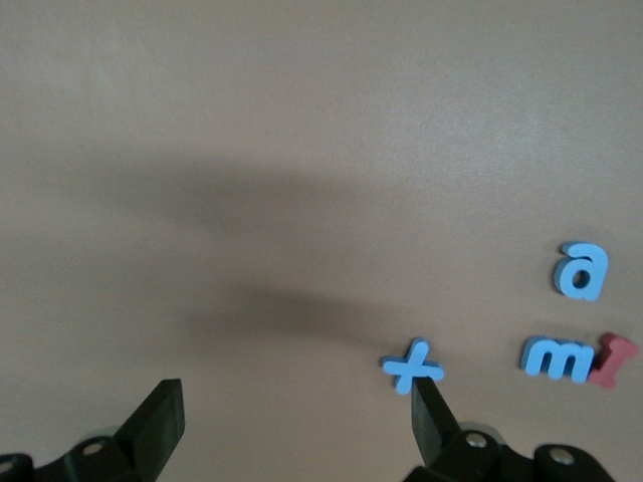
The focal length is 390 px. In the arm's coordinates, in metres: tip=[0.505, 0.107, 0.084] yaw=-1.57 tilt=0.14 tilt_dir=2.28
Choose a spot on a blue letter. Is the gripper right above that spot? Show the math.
Blue letter: pixel (586, 263)
Where the gripper would land: (318, 312)
Offset right in the image ≈ 0.152 m
Offset up in the image ≈ 0.035 m
Image right, in the arm's axes = (cos(yaw), sin(yaw)) = (cos(-1.57), sin(-1.57)) = (0.001, -1.000)
Image up, in the arm's axes = (-sin(yaw), cos(yaw)) = (1.000, 0.001)
Move = offset right · image right + offset up · image up = 0.152 · (0.001, -1.000) + 0.035 · (1.000, 0.001) = (0.035, -0.152) m
New position = tip + move = (0.505, 0.107) + (0.035, -0.152) = (0.540, -0.045) m
Distance to move = √(0.035² + (-0.152)²) = 0.156 m
Lined up (within 0.02 m)? 0.156 ≥ 0.02, so no
